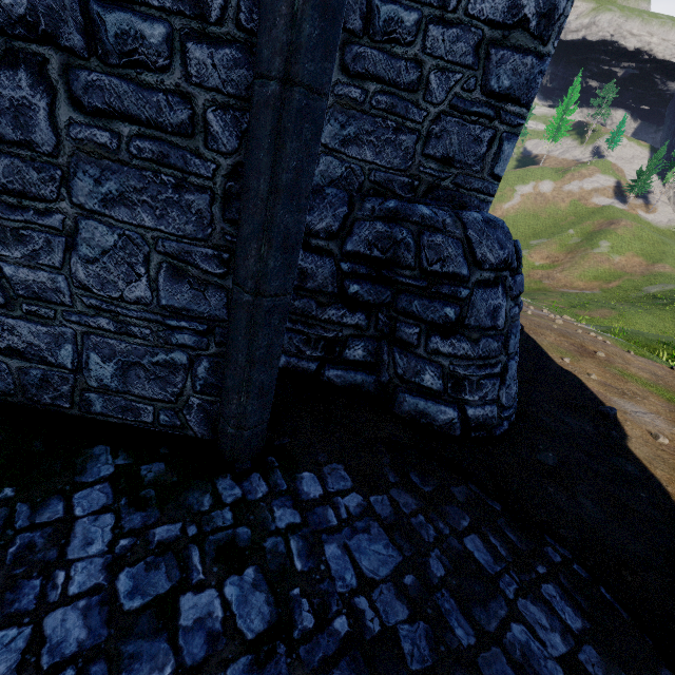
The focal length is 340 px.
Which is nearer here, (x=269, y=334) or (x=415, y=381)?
(x=269, y=334)

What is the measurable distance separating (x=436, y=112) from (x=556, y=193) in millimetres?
78707

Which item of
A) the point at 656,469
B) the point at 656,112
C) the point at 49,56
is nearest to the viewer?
the point at 49,56

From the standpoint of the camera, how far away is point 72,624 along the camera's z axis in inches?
82.3

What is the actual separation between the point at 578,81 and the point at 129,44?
91839 mm

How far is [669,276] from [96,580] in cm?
6355

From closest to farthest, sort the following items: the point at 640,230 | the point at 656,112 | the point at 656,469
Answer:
the point at 656,469 < the point at 640,230 < the point at 656,112

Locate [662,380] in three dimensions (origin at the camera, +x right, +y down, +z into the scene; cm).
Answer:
(837, 110, 868)

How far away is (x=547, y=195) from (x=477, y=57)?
77.4 metres

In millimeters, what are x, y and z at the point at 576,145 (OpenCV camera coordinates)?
(54280, -43736, 76688)

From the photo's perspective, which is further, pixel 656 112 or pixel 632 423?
pixel 656 112

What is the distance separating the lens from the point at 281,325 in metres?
2.81

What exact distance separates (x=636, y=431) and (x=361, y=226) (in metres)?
6.02

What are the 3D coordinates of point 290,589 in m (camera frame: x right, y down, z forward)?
(-0.35, 1.90, 2.54)

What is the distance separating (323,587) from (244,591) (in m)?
0.59

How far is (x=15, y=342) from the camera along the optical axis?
303cm

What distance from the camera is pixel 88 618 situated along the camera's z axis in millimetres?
2133

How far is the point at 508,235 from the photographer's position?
433 cm

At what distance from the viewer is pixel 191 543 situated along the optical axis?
266 cm

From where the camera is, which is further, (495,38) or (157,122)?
(495,38)

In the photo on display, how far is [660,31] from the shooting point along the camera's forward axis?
69.1 m

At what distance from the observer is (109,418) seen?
134 inches

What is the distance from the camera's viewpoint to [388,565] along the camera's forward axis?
2.87 meters
